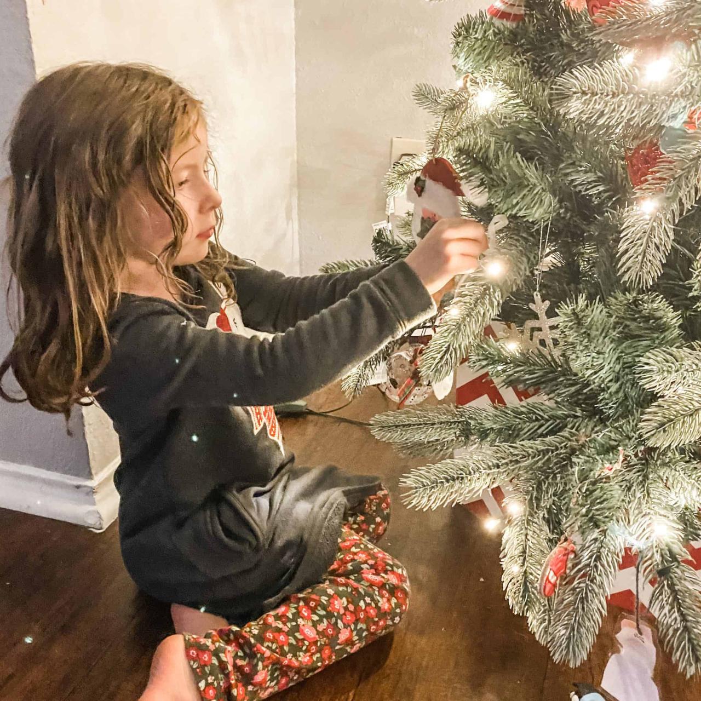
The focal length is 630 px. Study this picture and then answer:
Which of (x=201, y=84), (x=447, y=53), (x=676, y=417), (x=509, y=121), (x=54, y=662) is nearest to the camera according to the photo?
(x=676, y=417)

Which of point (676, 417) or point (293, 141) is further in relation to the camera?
point (293, 141)

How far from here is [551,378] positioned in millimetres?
648

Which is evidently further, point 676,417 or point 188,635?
point 188,635

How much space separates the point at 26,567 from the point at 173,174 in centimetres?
62

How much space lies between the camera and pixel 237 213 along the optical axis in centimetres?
126

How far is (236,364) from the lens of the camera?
65 cm

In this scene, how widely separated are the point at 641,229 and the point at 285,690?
631mm

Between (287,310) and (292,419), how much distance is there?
45 centimetres

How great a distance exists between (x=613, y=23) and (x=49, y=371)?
0.63 metres

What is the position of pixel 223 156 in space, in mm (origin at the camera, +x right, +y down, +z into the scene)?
(-235, -358, 1171)

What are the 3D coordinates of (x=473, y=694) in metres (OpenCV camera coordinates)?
(0.14, 0.40, 0.74)

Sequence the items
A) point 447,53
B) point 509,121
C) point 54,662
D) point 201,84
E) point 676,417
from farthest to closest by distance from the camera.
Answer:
1. point 447,53
2. point 201,84
3. point 54,662
4. point 509,121
5. point 676,417

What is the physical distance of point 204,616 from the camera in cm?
79

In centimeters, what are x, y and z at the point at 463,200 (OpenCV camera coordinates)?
(13, -17, 71)

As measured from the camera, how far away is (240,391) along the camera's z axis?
2.16 ft

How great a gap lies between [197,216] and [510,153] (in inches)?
13.2

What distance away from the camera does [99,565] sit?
92 cm

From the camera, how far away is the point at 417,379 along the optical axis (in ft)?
3.08

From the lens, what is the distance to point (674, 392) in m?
0.53

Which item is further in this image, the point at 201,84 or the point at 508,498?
the point at 201,84

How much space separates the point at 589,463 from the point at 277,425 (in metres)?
0.46

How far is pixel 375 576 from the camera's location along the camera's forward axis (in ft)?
2.65
